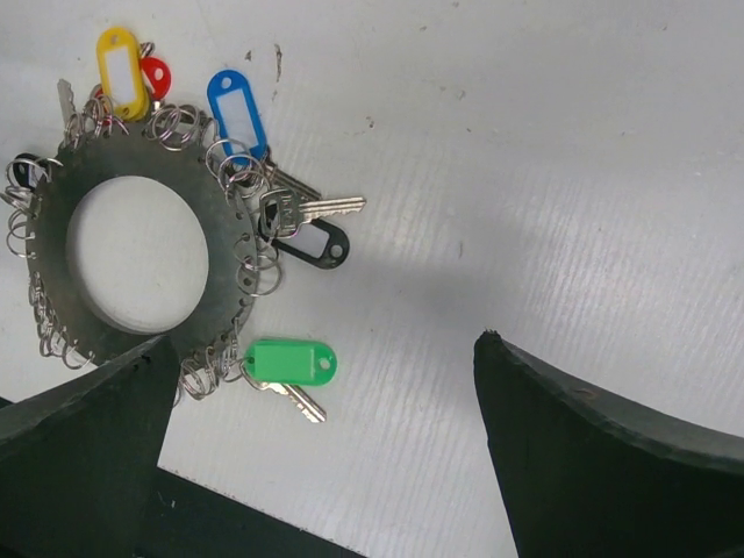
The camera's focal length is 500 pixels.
<question>Of the green tag at (x=285, y=360) or the yellow tag at (x=116, y=49), which would a left-moving sweep hit last?</question>
<answer>the yellow tag</answer>
<question>After mirroring the image left-to-right, would the blue tag at (x=230, y=93) sit to the left or right of the yellow tag at (x=116, y=49)?</question>
<answer>left</answer>
<question>Which vertical rule-of-thirds line is the blue tag at (x=230, y=93) nearer to: right or left?</question>
<answer>left</answer>
<question>With a dark bar growing down from the image's top, would the yellow tag at (x=116, y=49) stay uncovered longer than the green tag at (x=285, y=360)?</question>
<answer>no</answer>
